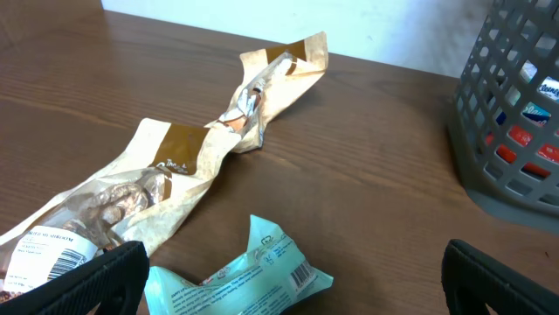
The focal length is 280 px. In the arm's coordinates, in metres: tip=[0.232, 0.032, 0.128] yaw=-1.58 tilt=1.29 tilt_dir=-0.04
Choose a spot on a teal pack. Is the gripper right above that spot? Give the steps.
Teal pack: at (268, 279)
Going straight down, the gripper lands: below the picture
Error right in the picture ~ 0.003 m
Error up in the picture ~ 0.036 m
Picture right, in the arm's axes = (cos(yaw), sin(yaw)) = (cos(-1.58), sin(-1.58)) = (-0.009, -1.000)
Picture up, in the arm's axes = (-sin(yaw), cos(yaw)) = (1.000, -0.009)
Move = error right * picture right + error up * picture up = 0.003 * (-0.009, -1.000) + 0.036 * (1.000, -0.009) = (0.036, -0.003) m
New position = tip + move = (0.232, 0.032) + (0.036, -0.003) = (0.268, 0.029) m
Distance to move = sqrt(0.036**2 + (-0.003)**2) = 0.036 m
Lined up (within 0.02 m)? 0.036 >= 0.02, so no
